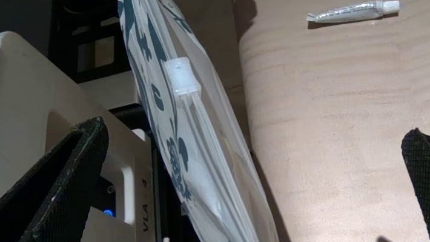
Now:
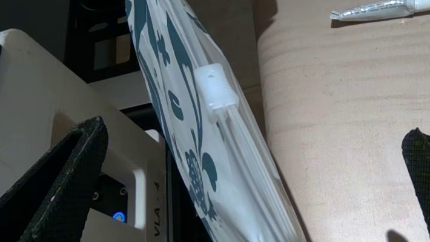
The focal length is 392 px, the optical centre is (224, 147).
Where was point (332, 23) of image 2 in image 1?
[309, 25]
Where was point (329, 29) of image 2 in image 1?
[306, 30]
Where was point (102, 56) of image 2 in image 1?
[83, 59]
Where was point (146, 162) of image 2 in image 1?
[134, 160]
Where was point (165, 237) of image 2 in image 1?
[153, 232]
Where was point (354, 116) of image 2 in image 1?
[331, 110]
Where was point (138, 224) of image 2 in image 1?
[128, 219]
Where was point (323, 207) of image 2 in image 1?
[304, 194]
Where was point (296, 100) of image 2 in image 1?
[277, 96]
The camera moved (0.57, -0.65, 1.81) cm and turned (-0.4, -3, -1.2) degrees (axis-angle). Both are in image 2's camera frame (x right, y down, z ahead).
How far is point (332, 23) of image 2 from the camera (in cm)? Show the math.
Same point in image 1: (309, 25)
Lens distortion: small
Without the rotation = (309, 25) rotated by (0.4, 3, 1.2) degrees = (334, 22)
Disparity in x = 334 - 332 = 2 px, too small to triangulate
Depth ≈ 31.7 cm
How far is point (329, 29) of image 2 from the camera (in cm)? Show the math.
Same point in image 1: (306, 30)
Lens distortion: small
Without the rotation = (306, 30) rotated by (0.4, 3, 1.2) degrees = (330, 27)
Disparity in y = 27 - 29 = -2 px, too small to triangulate
Depth ≈ 31.6 cm
